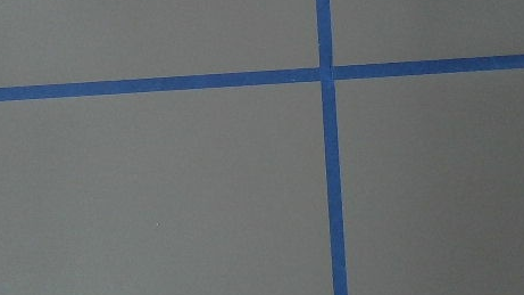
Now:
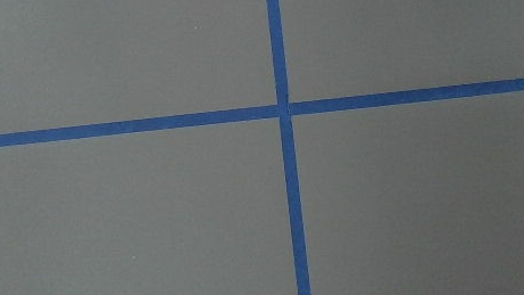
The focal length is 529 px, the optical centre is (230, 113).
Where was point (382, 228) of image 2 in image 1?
[427, 205]
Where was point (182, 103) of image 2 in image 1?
[215, 61]
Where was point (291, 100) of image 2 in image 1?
[335, 64]
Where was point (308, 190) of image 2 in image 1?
[349, 162]
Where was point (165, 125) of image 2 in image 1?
[195, 85]
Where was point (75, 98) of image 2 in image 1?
[98, 51]
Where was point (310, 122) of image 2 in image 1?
[355, 88]
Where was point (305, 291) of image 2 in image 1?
[340, 269]
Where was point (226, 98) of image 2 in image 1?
[264, 58]
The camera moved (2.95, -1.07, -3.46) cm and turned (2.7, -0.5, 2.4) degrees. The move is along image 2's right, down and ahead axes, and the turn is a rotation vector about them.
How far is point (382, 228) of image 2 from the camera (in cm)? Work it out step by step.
Same point in image 1: (427, 205)
Lens distortion: small
With the camera's turn undone = (427, 205) rotated by (-2.7, 0.5, -2.4) degrees = (438, 223)
Parallax in x = 438 - 382 = 56 px
Pixels from centre = 438 - 230 = 208 px
Depth = (focal length · move right - pixels from centre · move ahead) / parallax = (529 · 2.95 - 208 · (-3.46)) / 56 = (1560.55 - (-719.68)) / 56 = 2280.23 / 56 = 40.7 cm
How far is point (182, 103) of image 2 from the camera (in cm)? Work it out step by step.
Same point in image 1: (215, 61)
Lens distortion: small
With the camera's turn undone = (215, 61) rotated by (-2.7, 0.5, -2.4) degrees = (218, 87)
Parallax in x = 218 - 182 = 36 px
Pixels from centre = 218 - 230 = -12 px
Depth = (focal length · move right - pixels from centre · move ahead) / parallax = (529 · 2.95 - (-12) · (-3.46)) / 36 = (1560.55 - 41.52) / 36 = 1519.03 / 36 = 42.2 cm
